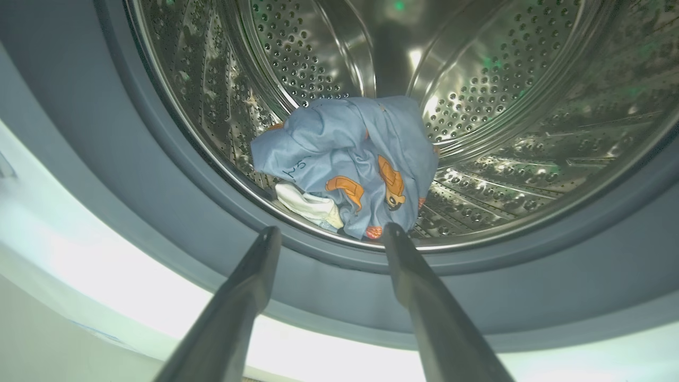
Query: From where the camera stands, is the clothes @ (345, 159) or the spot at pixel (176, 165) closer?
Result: the spot at pixel (176, 165)
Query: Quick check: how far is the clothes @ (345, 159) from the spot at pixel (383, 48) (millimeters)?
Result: about 222 millimeters
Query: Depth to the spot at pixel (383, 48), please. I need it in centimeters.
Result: about 34.2 centimeters
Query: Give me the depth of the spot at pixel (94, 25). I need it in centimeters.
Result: about 10.0 centimeters
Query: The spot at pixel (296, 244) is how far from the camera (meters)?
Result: about 0.200 meters
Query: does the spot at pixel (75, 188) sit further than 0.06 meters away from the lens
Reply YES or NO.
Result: YES
